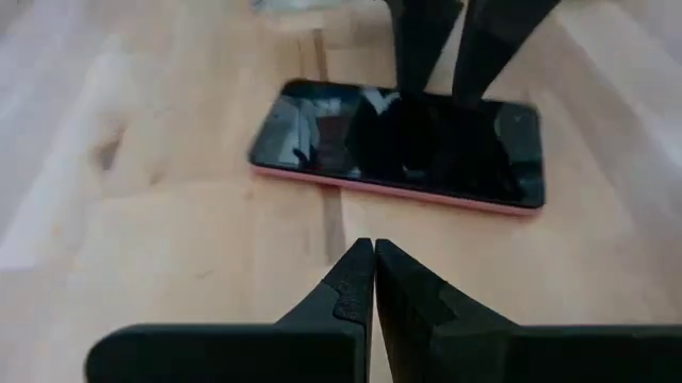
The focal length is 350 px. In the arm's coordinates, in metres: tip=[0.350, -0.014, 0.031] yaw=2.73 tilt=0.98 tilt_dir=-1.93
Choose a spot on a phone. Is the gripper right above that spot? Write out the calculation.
Phone: at (389, 142)
Spot straight below the gripper: (375, 304)
Gap right in the image ≈ 0.013 m
Gap up in the image ≈ 0.091 m
Image right, in the arm's axes = (cos(yaw), sin(yaw)) = (cos(2.73), sin(2.73)) = (-0.916, 0.400)
Image up, in the arm's axes = (-sin(yaw), cos(yaw)) = (-0.400, -0.916)
Move = gap right × image right + gap up × image up = 0.013 × (-0.916, 0.400) + 0.091 × (-0.400, -0.916) = (-0.048, -0.078) m
New position = tip + move = (0.350, -0.014) + (-0.048, -0.078) = (0.302, -0.092) m
Distance to move = √((-0.048)² + (-0.078)²) = 0.092 m
Lined up (within 0.02 m)? 0.092 ≥ 0.02, so no
